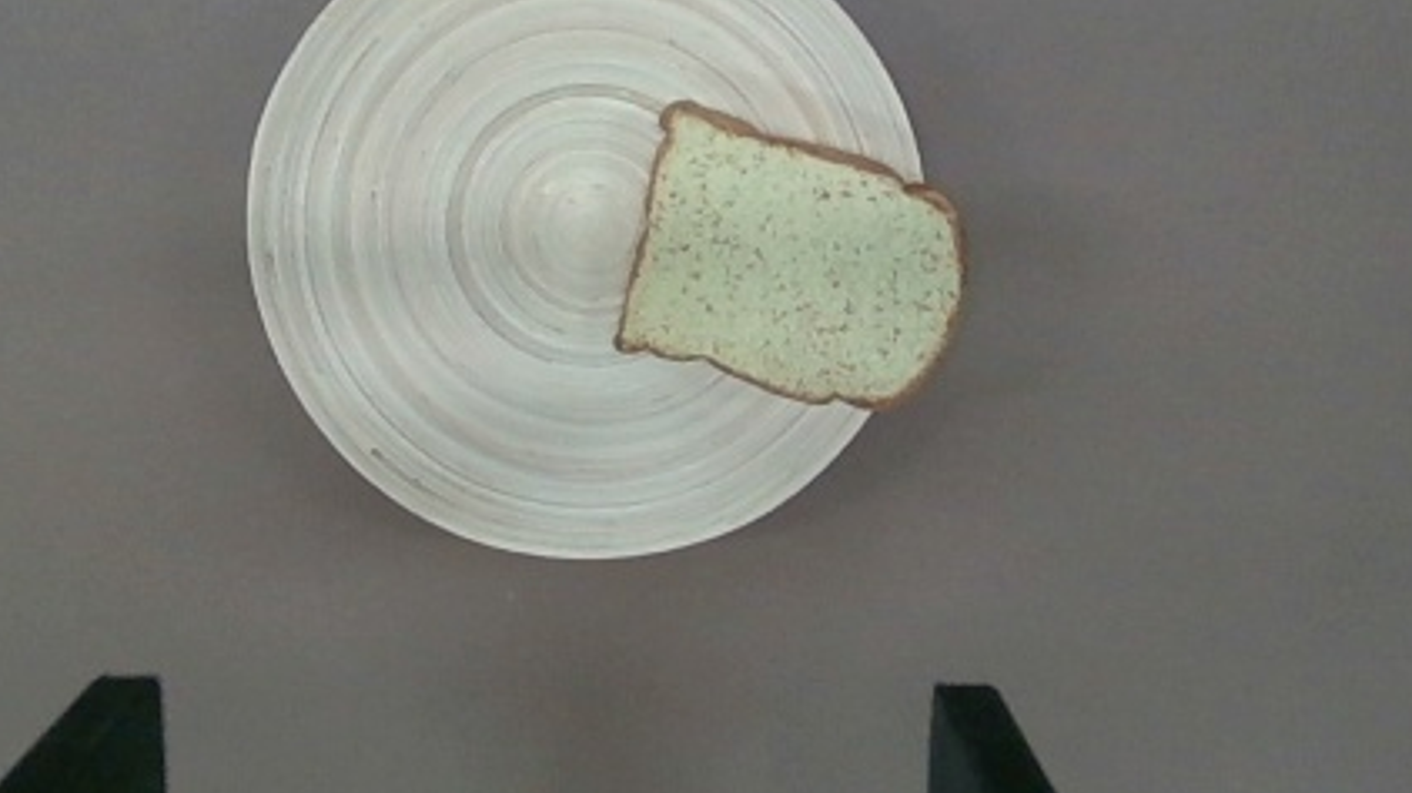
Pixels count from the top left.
For a robot that picked up the plate located at 460,135, which way would it carry it to reach the bread, left or right in the frame?
1) left
2) right
2
Can you tell me if the bread is too wide for a gripper that opens to 200 mm?
1) Yes
2) No
2
Relative to the bread, is the plate located at 460,135 up or down in the image?
1) up
2) down
1
